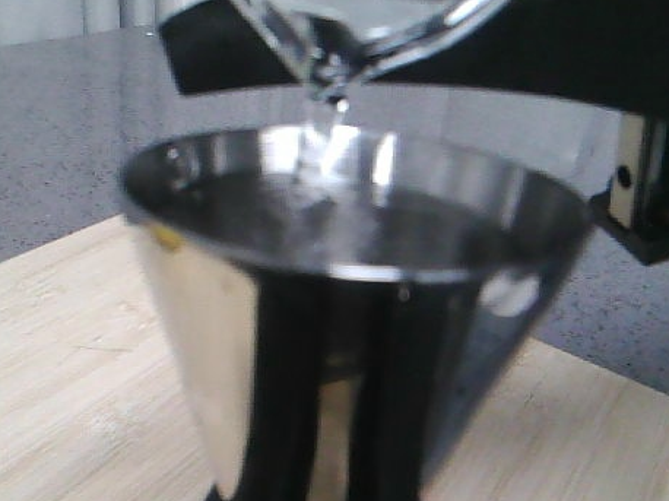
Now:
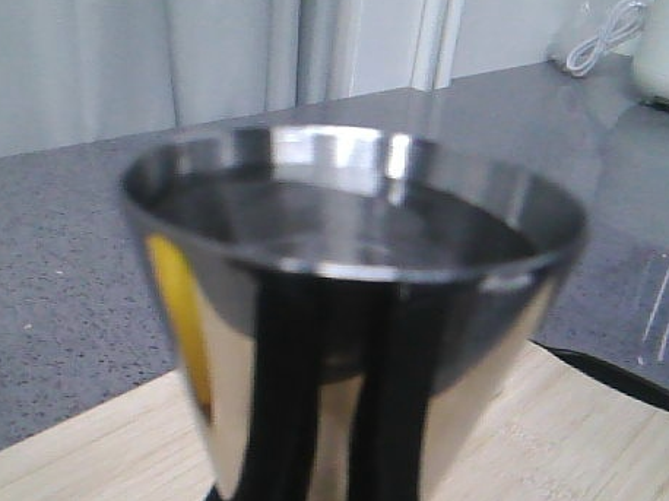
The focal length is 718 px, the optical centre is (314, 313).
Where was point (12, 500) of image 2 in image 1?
out of view
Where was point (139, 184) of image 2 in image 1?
on the gripper
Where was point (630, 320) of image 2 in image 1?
hidden
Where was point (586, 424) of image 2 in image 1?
hidden
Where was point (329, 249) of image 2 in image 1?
moved
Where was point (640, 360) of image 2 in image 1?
hidden
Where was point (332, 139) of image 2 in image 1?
moved
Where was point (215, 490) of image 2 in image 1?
on the gripper
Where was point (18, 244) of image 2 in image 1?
out of view
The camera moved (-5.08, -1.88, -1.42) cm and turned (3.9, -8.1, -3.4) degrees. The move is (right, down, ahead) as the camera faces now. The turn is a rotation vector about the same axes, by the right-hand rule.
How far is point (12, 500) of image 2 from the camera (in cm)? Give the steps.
Match in image 1: out of view, so can't triangulate
Estimated depth: about 24.1 cm
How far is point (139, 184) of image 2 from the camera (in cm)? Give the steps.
Match in image 1: it moves with the camera, so can't triangulate
Estimated depth: about 8.8 cm
